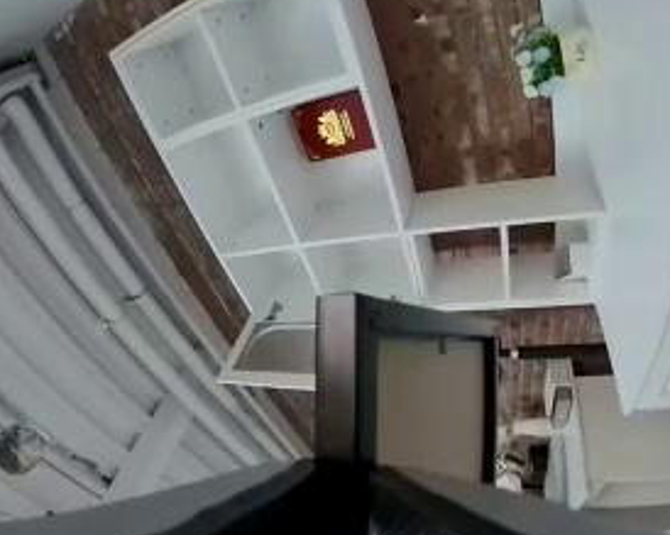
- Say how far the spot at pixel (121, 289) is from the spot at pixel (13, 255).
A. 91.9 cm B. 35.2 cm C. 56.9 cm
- C
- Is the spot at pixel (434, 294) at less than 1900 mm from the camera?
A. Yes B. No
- A
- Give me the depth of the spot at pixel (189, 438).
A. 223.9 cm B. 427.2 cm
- A
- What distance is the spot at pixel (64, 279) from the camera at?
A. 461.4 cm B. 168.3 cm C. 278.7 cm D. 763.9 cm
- B
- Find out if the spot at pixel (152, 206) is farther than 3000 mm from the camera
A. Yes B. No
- B
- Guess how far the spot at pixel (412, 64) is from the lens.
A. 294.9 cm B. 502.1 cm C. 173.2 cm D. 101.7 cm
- D
